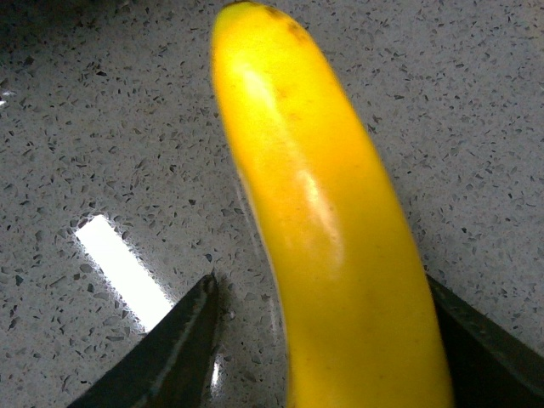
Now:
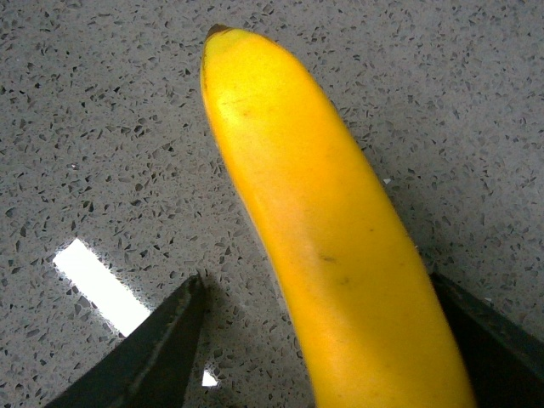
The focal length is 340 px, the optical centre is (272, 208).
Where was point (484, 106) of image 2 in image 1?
out of view
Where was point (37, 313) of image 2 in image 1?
[460, 53]
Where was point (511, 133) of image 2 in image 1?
out of view
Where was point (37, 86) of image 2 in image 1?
out of view
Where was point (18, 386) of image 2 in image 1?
[457, 97]
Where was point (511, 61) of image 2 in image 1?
out of view
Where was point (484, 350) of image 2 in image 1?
on the gripper
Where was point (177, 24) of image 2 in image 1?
out of view
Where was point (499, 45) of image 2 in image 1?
out of view
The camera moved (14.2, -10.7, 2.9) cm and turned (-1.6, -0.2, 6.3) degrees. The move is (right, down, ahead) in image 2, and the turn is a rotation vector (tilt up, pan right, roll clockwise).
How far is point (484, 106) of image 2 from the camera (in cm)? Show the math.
Same point in image 1: out of view, so can't triangulate
Estimated depth: about 12.6 cm
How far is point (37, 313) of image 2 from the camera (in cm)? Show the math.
Same point in image 1: (460, 53)
Lens distortion: small
With the camera's turn undone = (460, 53) rotated by (1.6, 0.2, -6.3) degrees = (445, 21)
Disparity in x = 445 - 37 = 408 px
Pixels from centre = 445 - 272 = 173 px
Depth = (focal length * move right - pixels from centre * move ahead) / disparity = (340 * 14.2 - 173 * 2.9) / 408 = (4828 - 501.7) / 408 = 4326.3 / 408 = 10.6 cm
